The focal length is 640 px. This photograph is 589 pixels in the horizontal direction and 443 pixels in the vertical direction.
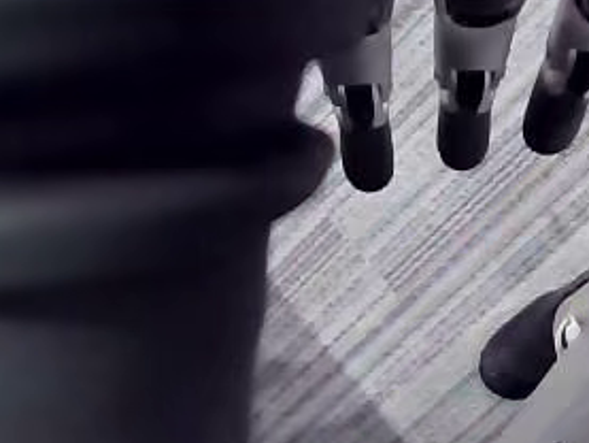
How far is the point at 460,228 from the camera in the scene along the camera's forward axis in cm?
61.6

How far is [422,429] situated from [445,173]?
25.7 cm

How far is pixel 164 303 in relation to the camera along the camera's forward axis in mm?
68

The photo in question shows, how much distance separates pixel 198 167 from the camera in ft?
0.20

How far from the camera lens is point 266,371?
2.275ft

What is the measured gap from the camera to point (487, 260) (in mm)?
602

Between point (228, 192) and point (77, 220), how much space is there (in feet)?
0.04

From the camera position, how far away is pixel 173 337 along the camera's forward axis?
71mm

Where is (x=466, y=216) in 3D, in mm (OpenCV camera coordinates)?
(169, -6, 615)

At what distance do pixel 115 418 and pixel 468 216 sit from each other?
57.6cm

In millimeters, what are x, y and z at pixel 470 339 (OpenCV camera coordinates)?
(173, 115, 603)

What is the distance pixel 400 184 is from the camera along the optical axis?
64.5 cm

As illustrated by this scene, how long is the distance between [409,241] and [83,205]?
0.59 metres

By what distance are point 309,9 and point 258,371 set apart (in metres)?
0.66

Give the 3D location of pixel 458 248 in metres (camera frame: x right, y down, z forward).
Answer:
(0.162, 0.025, 0.616)

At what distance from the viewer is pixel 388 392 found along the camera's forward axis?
2.081 ft

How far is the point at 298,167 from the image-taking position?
0.220 ft
